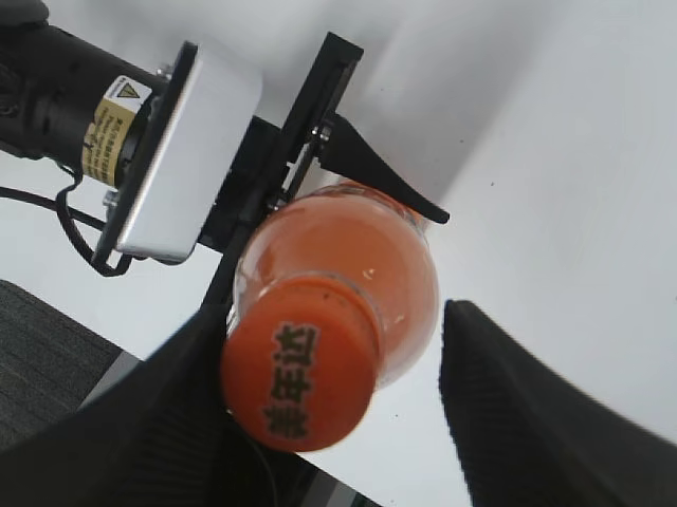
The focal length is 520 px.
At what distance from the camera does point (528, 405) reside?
77mm

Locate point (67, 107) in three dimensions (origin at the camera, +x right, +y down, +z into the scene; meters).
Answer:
(-0.116, -0.054, 0.223)

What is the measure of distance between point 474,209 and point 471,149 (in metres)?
0.037

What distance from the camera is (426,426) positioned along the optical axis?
1.142 feet

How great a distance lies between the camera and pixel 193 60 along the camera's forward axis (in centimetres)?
16.4

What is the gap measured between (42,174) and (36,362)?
113.5cm

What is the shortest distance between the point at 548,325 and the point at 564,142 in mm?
114

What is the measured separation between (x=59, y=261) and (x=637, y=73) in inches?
15.19

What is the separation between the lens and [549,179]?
0.314m

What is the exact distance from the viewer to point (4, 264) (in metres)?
0.368

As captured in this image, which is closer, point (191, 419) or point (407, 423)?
point (191, 419)

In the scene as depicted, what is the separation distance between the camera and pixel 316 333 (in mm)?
97

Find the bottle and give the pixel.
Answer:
[360,276]

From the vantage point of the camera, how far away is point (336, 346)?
0.317ft

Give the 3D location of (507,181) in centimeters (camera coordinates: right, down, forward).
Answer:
(10.1, -3.3, 31.8)

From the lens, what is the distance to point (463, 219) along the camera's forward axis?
12.78 inches

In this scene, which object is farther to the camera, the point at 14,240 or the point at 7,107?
the point at 14,240

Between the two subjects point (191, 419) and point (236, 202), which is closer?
point (191, 419)
